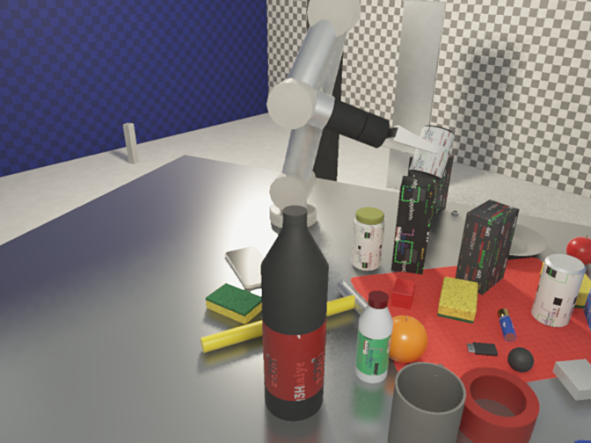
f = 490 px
The distance separating the sponge seen at x=234, y=302 and the ball seen at x=521, y=359 is roughly 49.5 centimeters.
The distance separating point x=94, y=375 and the battery seen at x=507, y=325 is roughly 69.3 centimeters.
The distance separating point x=299, y=134 and the bottle seen at x=294, y=319 is roughly 60.2 centimeters.
The distance separating point x=247, y=254 and point x=422, y=291 is roughly 38.6 centimeters.
The distance separating point x=245, y=268 and point x=430, y=208 is roughly 40.1 centimeters.
The range from the camera to the bottle seen at x=294, y=319 is 61.4 centimeters.
In this image, the depth of the sponge seen at x=234, y=302 is roughly 90.5 centimeters.
